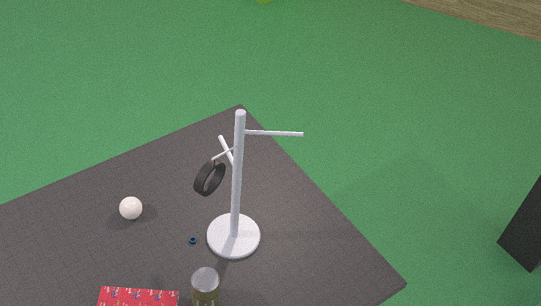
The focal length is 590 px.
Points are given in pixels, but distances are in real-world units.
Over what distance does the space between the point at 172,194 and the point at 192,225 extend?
0.435 ft

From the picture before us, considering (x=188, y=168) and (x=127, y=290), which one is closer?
(x=127, y=290)

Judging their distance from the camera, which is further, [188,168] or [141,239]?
[188,168]

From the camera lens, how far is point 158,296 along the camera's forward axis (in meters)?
1.568

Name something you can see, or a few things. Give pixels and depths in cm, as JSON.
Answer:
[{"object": "can", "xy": [205, 288], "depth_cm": 150.5}, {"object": "ball", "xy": [130, 207], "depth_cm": 171.4}]

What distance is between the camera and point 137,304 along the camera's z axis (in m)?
1.548

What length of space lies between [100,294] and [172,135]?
625 millimetres

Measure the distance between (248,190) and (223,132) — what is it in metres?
0.261

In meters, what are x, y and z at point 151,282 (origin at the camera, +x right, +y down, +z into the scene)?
(-0.327, 0.354, 1.627)

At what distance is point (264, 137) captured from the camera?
202.6 cm

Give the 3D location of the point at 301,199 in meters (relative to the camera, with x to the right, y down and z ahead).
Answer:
(0.096, 0.146, 1.859)

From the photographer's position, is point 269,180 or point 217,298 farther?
point 269,180

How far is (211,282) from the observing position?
151.9cm

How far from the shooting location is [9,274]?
1.608 meters

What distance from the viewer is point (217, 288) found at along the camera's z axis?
4.992 feet

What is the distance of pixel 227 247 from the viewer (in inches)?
67.06

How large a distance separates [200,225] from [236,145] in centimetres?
42.4

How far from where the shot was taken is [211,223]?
5.757 feet
